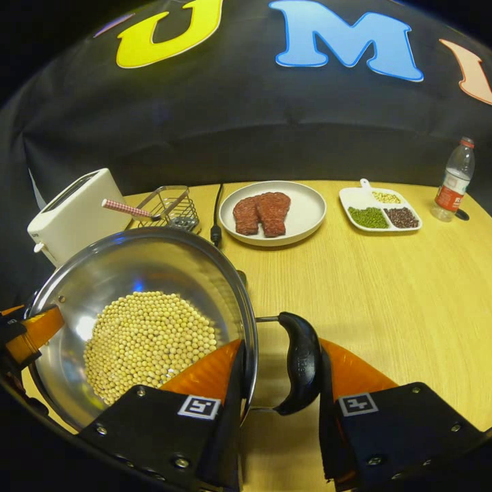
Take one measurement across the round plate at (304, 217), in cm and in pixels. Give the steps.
True span ≈ 19.6 cm
Edges: (219, 213), (325, 213)
Apparent span = 325 - 219 = 106 px
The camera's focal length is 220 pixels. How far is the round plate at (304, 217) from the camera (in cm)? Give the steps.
Distance = focal length × true span / apparent span = 220 × 19.6 / 106 = 40.7 cm
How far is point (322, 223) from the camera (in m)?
0.363
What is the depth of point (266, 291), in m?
0.298
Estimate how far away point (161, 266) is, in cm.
22.3
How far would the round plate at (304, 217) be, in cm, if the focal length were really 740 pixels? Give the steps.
Distance = focal length × true span / apparent span = 740 × 19.6 / 106 = 136.8 cm
